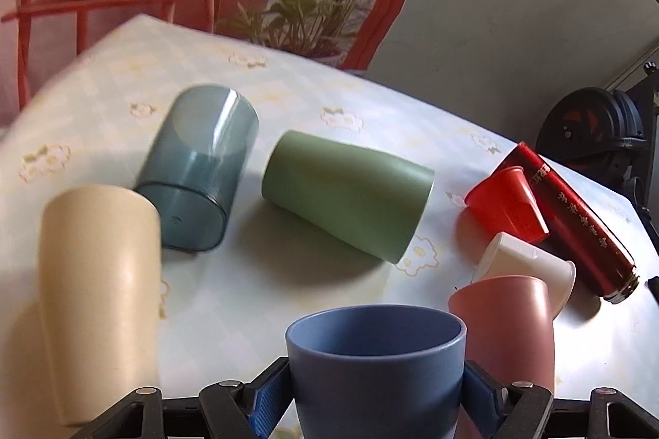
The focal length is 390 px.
Operator: From the camera's own point of view, is the beige cup at (98,254) toward its right or left?
Robot: left
Operator: Counting pixel columns from the left edge, does the green cup at (363,196) sit in a lower-numbered column than the beige cup at (98,254)?
Robot: no
Operator: If this photo were mirrored horizontally, would the green cup at (363,196) appear to the right or left of the red cup at (503,202)?
Robot: right
Operator: For the blue cup at (375,374) to have a smaller x coordinate than the red cup at (503,202), which way must the x-axis increase across the image: right or left?
Robot: right
